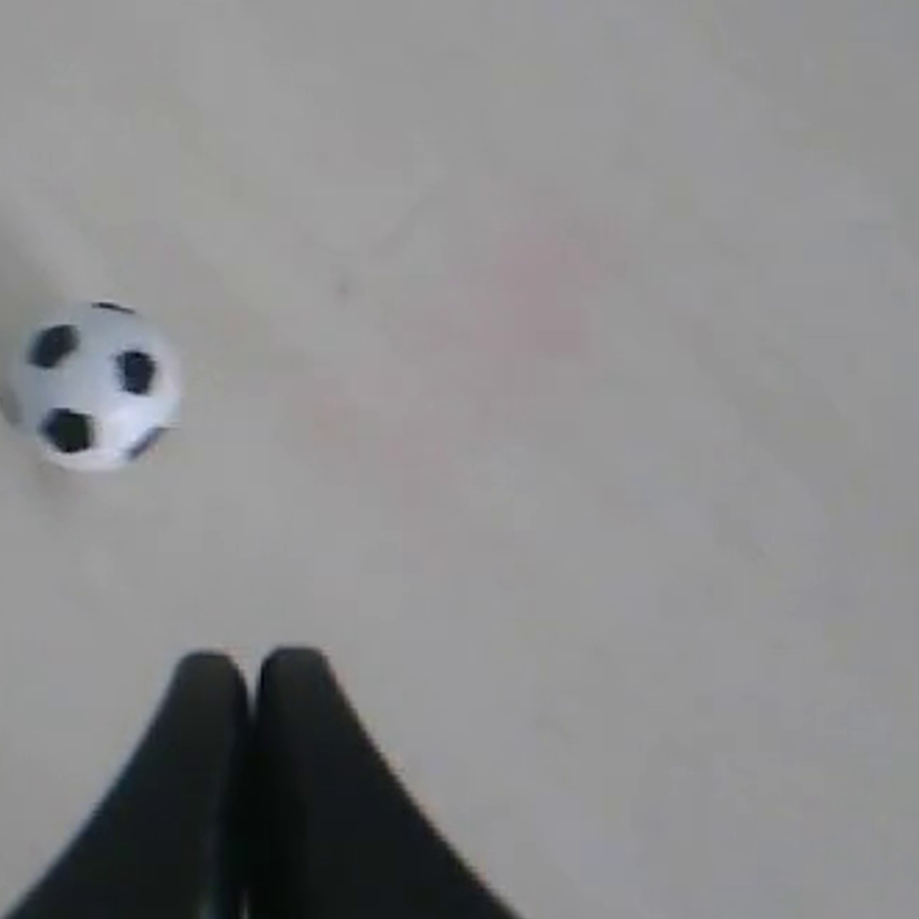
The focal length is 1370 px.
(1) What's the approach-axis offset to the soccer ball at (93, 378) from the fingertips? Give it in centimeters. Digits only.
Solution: 15.2
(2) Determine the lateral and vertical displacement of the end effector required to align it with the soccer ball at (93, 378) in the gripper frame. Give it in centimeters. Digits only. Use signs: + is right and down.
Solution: (-3.2, 2.0)
